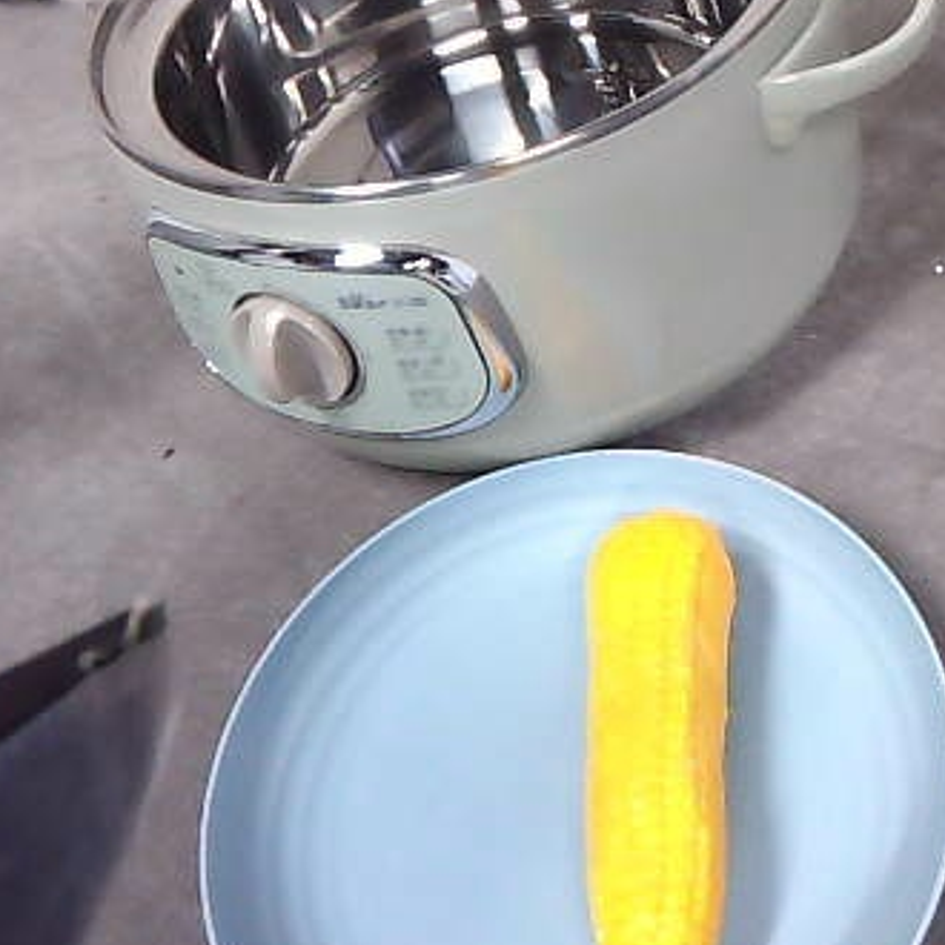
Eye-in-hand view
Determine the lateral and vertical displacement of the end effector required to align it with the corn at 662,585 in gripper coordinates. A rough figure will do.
Right 1 cm, down 10 cm
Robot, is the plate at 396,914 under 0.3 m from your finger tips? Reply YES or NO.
YES
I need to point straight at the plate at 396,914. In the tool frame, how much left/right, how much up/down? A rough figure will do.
Left 6 cm, down 18 cm
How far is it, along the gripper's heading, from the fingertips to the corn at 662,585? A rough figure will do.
Approximately 19 cm
